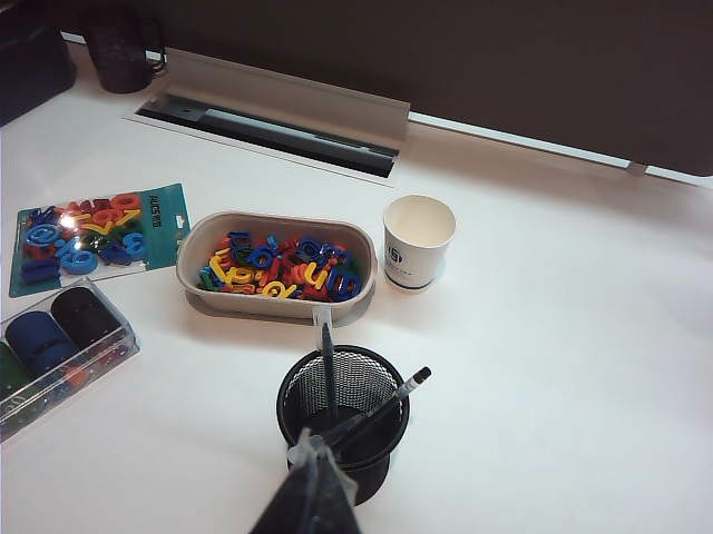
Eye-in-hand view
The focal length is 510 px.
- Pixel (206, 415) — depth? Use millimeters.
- 435 mm
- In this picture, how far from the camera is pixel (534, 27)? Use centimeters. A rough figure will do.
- 59 cm
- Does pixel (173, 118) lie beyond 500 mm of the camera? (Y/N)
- Y
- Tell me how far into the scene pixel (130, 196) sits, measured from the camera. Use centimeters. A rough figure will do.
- 59 cm
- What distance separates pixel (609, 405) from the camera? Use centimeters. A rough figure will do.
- 47 cm
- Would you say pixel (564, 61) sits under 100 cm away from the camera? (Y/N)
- Y
